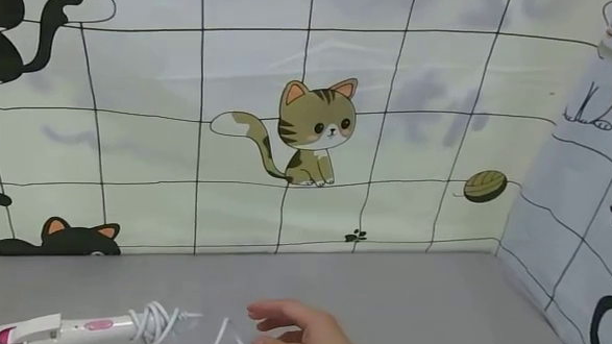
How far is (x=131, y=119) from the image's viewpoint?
0.54 metres

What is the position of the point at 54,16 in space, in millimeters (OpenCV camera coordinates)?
(-236, -162, 433)

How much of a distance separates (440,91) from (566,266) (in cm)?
29.7

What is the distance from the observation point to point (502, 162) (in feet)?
2.42

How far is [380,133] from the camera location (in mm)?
658

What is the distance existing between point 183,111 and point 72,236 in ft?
0.87

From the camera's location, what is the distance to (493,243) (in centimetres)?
81.9

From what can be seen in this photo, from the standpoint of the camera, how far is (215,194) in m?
0.65

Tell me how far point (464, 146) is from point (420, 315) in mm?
263

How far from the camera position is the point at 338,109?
61.5 cm

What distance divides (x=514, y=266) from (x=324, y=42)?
19.04 inches

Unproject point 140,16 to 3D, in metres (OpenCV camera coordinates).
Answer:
(-0.161, -0.168, 0.455)

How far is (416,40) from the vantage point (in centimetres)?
58.8

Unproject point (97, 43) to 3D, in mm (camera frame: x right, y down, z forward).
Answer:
(-207, -142, 463)

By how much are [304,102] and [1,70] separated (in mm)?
332

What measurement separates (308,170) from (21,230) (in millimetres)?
382

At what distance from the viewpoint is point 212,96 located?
1.764 feet

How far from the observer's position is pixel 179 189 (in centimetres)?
63.1
